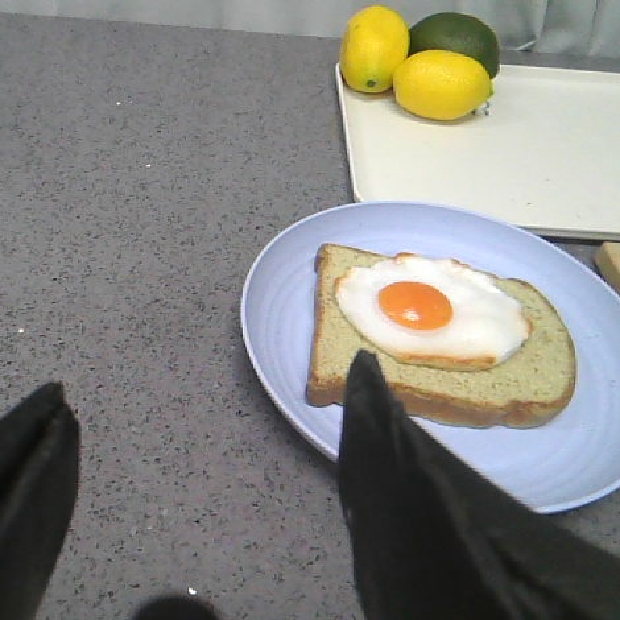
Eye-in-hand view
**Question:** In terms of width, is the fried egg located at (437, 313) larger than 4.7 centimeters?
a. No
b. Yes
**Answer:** b. Yes

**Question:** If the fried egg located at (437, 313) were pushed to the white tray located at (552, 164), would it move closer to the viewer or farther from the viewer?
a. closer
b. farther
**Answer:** b. farther

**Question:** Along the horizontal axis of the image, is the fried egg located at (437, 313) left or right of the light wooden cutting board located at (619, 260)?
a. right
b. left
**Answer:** b. left

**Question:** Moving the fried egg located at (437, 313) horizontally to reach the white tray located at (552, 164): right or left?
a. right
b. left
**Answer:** a. right

